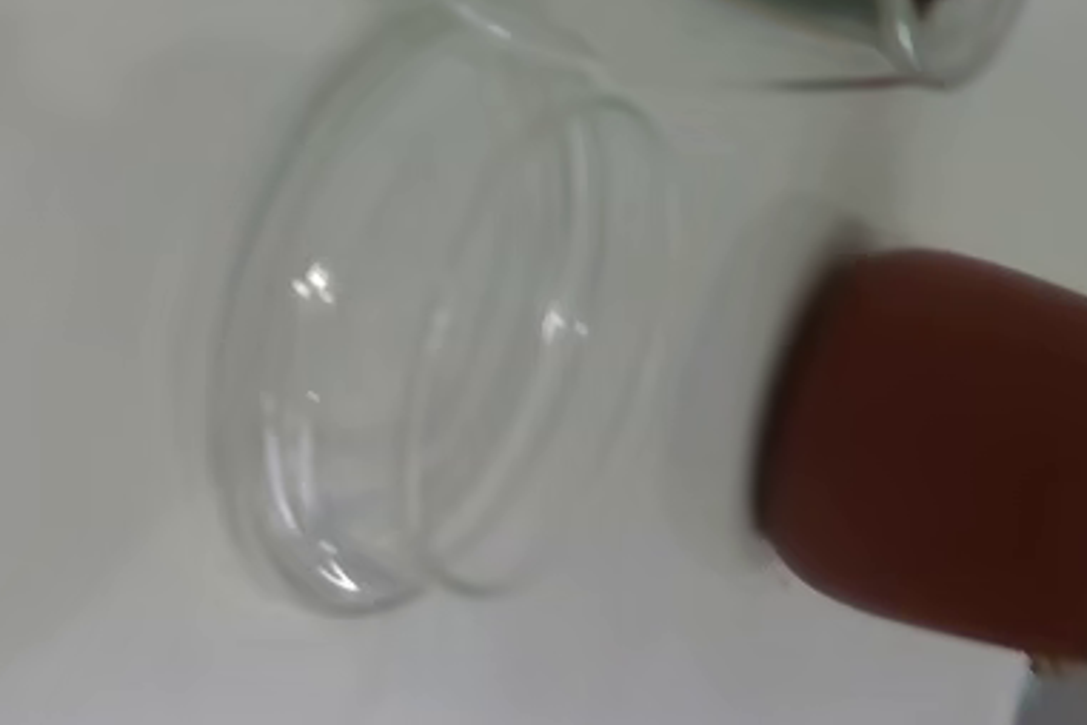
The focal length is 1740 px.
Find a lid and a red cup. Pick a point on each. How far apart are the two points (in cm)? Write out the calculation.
Lid: pixel (446, 298), depth ≈ 27.8 cm
Red cup: pixel (974, 455), depth ≈ 39.9 cm
Difference across the image ≈ 11.3 cm
Depth difference = 39.9 − 27.8 = 12.1 cm
Straight-line distance = √(difference across the image² + depth difference²) = √(11.3² + 12.1²) = 16.6 cm
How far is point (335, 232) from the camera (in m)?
0.25
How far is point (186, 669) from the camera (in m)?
0.24
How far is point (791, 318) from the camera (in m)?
0.43
